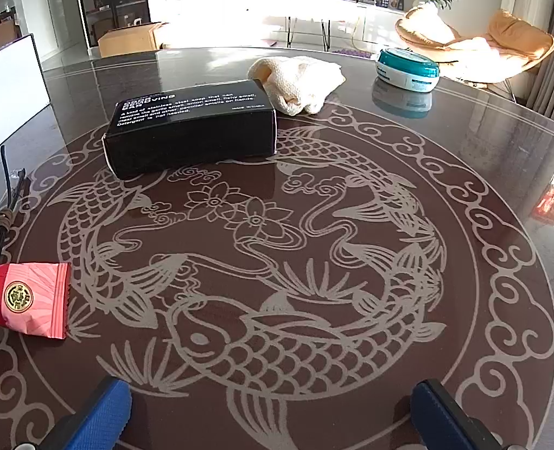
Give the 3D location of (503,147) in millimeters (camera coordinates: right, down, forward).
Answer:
(210, -83, 257)

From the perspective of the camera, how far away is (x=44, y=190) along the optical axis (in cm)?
19.4

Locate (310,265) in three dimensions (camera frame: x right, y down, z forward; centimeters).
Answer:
(1.5, 1.8, 14.8)

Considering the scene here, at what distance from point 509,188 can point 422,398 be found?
0.192 metres

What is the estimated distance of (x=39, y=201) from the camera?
18.5 cm

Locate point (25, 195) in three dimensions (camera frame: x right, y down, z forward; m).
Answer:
(-0.180, -0.030, 0.192)

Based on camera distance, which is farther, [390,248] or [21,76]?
[21,76]

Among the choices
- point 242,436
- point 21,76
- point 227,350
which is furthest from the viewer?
point 21,76

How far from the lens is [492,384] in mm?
105

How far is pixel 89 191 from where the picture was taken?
0.189m

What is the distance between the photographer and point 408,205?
18.1cm

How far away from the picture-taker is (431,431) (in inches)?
3.24

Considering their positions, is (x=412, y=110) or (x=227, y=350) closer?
(x=227, y=350)

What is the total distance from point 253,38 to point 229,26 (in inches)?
8.97

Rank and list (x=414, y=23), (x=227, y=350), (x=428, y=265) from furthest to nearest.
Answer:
(x=414, y=23)
(x=428, y=265)
(x=227, y=350)

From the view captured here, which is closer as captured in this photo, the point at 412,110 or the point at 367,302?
the point at 367,302

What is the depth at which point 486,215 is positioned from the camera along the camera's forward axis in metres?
0.181

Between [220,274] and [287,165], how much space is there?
90 millimetres

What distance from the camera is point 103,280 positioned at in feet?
0.459

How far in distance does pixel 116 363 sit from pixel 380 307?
0.110 metres

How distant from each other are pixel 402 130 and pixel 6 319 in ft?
0.935

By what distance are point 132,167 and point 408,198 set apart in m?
0.166

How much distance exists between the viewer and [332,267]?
147 millimetres
